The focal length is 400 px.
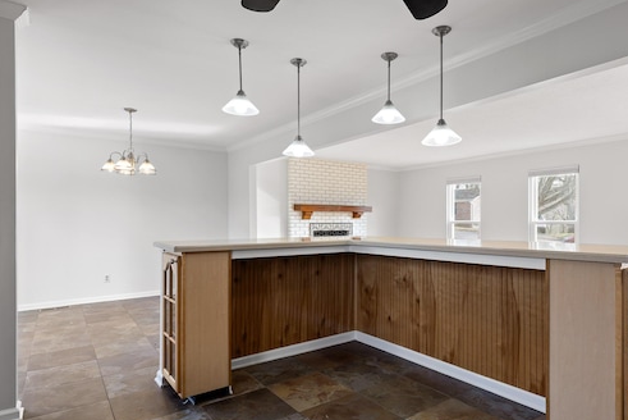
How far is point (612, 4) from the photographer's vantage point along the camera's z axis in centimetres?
226

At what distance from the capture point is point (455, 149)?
21.5 feet

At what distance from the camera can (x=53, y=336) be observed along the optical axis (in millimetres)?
4277

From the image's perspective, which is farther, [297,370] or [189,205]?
[189,205]

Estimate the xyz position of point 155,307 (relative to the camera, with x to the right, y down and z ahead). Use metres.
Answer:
(-2.12, 1.32, 5.57)

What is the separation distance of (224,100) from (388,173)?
16.7 feet

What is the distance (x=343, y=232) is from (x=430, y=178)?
2.22 metres

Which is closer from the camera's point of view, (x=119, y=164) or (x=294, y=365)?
(x=294, y=365)

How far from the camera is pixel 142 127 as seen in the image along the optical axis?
18.5 feet

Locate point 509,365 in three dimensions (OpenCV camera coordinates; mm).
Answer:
(1277, 1012, 2532)

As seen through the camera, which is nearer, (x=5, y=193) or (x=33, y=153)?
(x=5, y=193)

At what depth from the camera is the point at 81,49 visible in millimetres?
3232

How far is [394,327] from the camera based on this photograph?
3.40 metres

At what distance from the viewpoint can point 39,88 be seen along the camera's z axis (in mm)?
4140

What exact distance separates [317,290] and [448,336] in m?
1.20

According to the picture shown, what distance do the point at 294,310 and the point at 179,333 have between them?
1136mm

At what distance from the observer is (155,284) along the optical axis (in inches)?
256

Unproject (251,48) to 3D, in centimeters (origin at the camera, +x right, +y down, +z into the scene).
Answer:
(-47, -124, 317)

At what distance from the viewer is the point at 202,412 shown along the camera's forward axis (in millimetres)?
2489

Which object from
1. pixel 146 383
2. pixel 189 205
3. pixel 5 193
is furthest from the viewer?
pixel 189 205

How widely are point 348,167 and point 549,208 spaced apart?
3.61 metres

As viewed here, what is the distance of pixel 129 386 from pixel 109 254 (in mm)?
3657

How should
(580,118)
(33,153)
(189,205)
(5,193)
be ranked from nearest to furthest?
(5,193)
(580,118)
(33,153)
(189,205)
